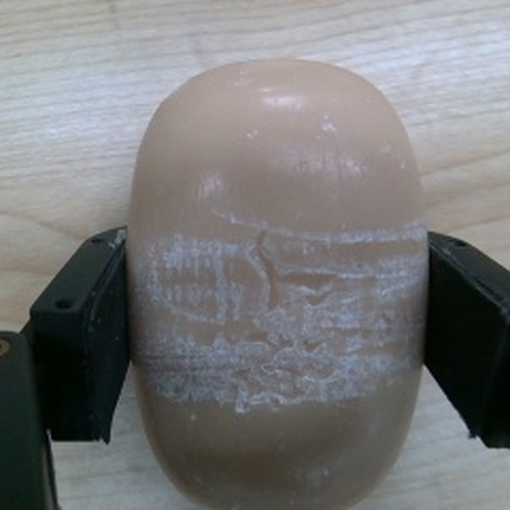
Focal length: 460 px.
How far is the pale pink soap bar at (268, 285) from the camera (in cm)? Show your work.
Physical size ≈ 4.7 cm
Opposite edges: (130, 285), (426, 285)
Size in pixels = 426 - 130 = 296 px
Distance from the camera = focal length * physical size / size in pixels = 460 * 4.7 / 296 = 7.3 cm
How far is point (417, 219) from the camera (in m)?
0.07
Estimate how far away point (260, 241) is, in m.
0.07
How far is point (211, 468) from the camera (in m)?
0.07
